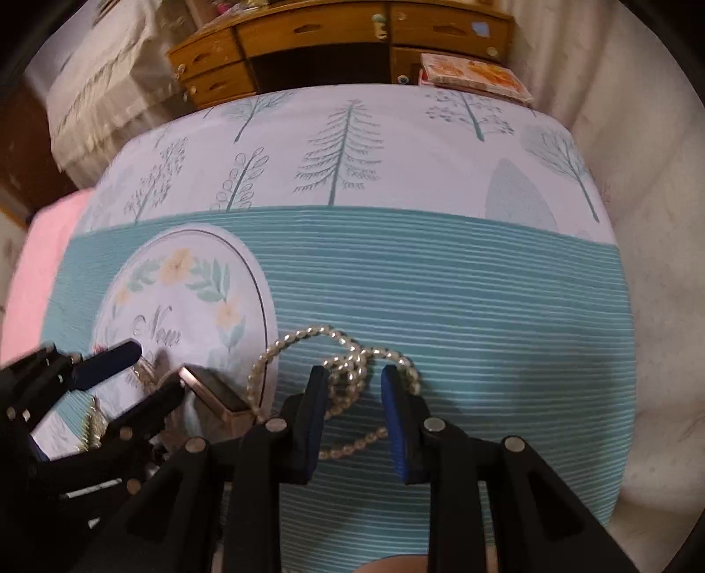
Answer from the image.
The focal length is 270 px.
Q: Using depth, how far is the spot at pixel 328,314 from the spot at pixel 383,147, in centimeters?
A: 13.7 cm
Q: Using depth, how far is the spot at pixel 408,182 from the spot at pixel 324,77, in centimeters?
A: 86.3 cm
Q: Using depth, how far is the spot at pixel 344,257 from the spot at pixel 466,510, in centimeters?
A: 13.8 cm
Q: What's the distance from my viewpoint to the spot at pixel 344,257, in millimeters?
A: 155 mm
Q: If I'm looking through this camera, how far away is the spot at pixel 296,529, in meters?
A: 0.108 m
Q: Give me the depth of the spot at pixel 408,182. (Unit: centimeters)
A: 16.9 cm
